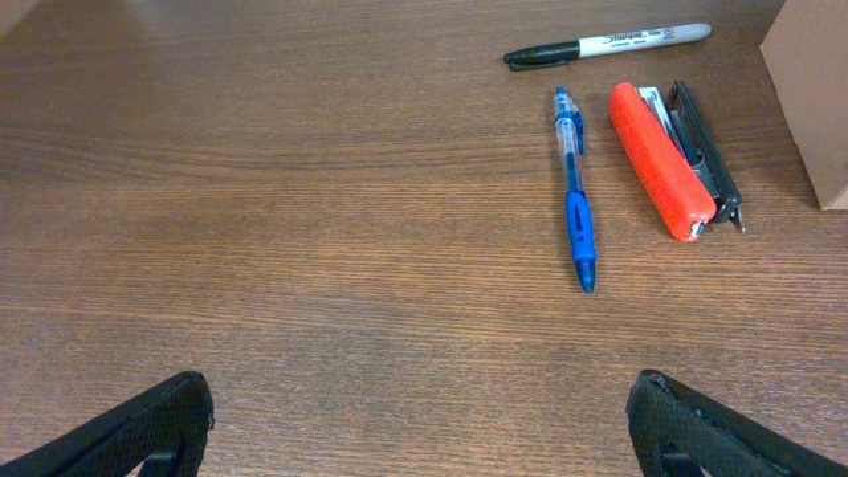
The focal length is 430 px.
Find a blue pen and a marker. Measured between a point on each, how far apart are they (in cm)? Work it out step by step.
Blue pen: at (570, 119), depth ≈ 25.9 cm
Marker: at (549, 54), depth ≈ 29.6 cm
Gap across the image ≈ 5.5 cm
Depth gap = 29.6 − 25.9 = 3.7 cm
Total distance = √(gap across the image² + depth gap²) = √(5.5² + 3.7²) = 6.6 cm
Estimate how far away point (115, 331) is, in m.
0.239
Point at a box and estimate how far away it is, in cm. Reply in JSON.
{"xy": [804, 45], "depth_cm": 23.4}
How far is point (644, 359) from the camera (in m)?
0.190
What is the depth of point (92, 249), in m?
0.276
